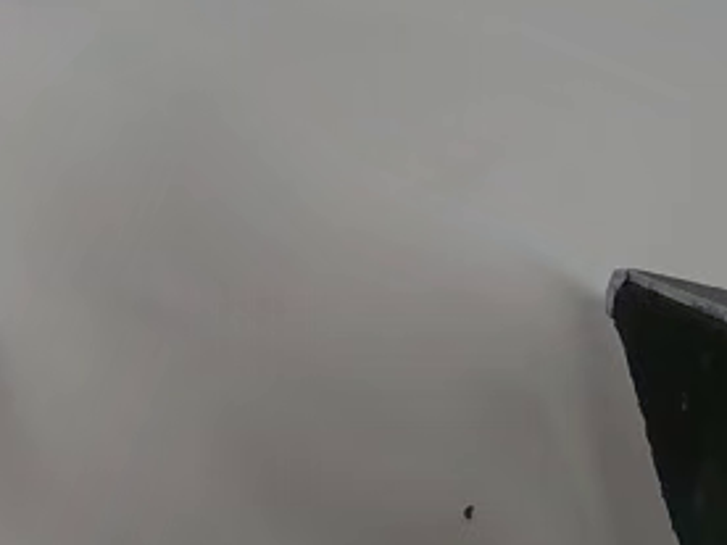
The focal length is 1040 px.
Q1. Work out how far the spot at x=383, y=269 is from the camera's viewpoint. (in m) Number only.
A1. 0.120

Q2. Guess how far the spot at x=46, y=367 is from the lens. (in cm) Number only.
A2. 11.8

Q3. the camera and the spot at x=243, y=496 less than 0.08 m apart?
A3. nope

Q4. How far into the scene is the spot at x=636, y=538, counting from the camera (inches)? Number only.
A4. 4.2

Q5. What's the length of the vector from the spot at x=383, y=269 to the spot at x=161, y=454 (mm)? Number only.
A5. 32

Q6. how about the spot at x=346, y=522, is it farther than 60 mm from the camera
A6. yep

